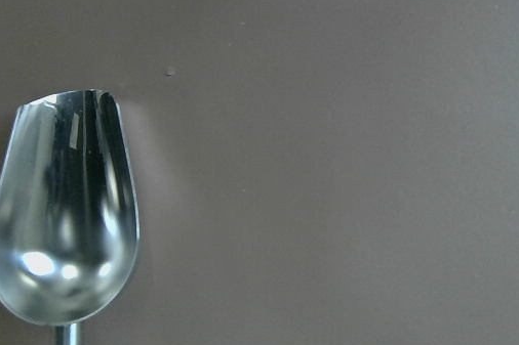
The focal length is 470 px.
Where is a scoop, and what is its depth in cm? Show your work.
Location: (63, 239)
Opposite edges: (46, 325), (93, 90)
Size in pixels = √((93 - 46)² + (325 - 90)²) = 240 px
Real size ≈ 14.9 cm
Depth = focal length · real size / size in pixels = 470 · 14.9 / 240 = 29.2 cm
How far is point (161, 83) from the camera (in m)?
0.327
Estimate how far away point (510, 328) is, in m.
0.305
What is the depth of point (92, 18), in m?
0.333
